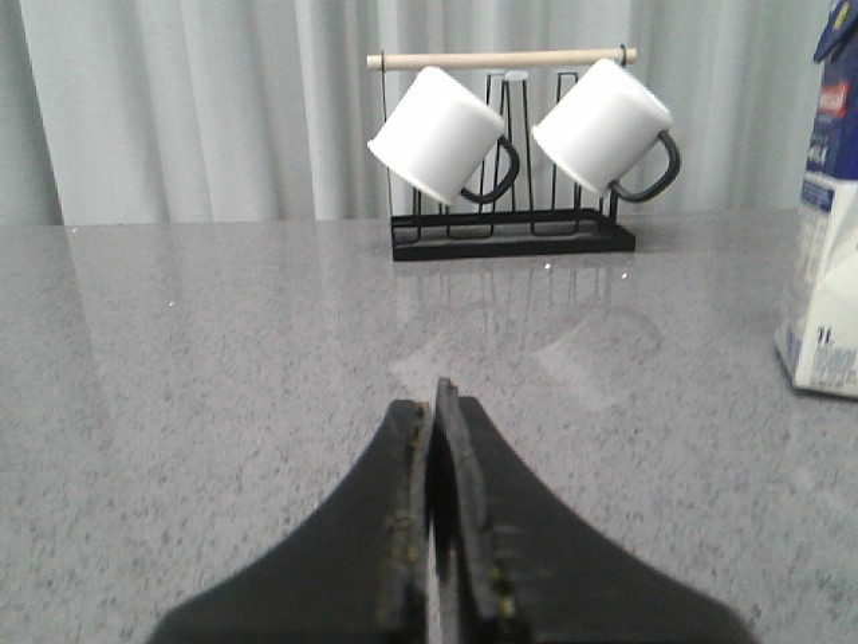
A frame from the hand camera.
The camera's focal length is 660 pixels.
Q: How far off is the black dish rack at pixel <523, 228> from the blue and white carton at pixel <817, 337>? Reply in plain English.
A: I'd say 40 cm.
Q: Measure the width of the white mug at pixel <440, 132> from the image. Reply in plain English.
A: About 9 cm.
